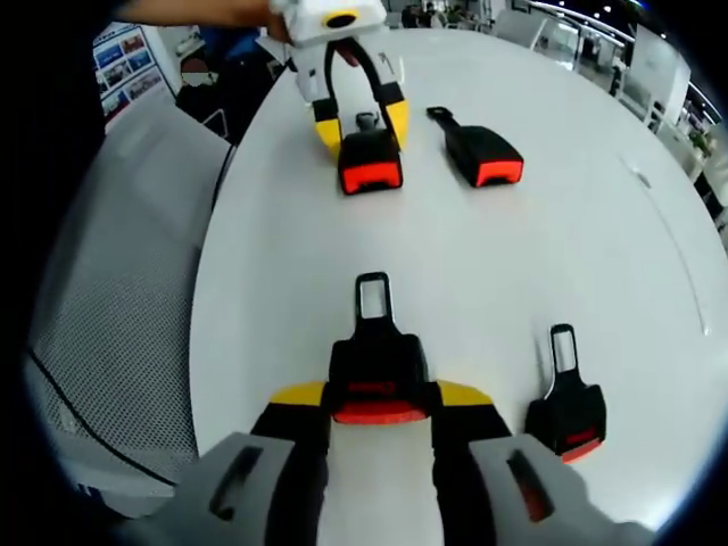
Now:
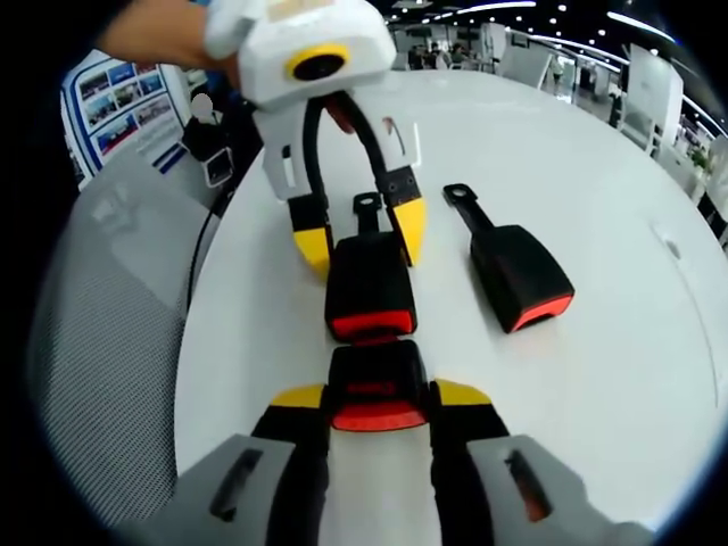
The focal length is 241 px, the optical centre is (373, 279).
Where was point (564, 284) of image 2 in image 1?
[515, 154]
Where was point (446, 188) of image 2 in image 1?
[428, 109]
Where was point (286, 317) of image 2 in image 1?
[304, 190]
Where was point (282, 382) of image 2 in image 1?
[301, 231]
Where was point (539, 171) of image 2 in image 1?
[512, 104]
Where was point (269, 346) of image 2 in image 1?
[290, 210]
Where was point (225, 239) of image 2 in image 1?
[245, 157]
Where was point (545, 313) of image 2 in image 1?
[502, 174]
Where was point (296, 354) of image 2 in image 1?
[313, 210]
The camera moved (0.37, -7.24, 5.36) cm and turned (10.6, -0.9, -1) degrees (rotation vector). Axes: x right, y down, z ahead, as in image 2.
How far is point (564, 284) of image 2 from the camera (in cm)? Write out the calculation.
In image 1: (515, 154)
Lens distortion: too large to triangulate
Estimated depth: about 11.0 cm
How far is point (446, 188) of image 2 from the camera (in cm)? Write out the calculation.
In image 1: (428, 109)
Lens distortion: too large to triangulate
Estimated depth: about 22.0 cm
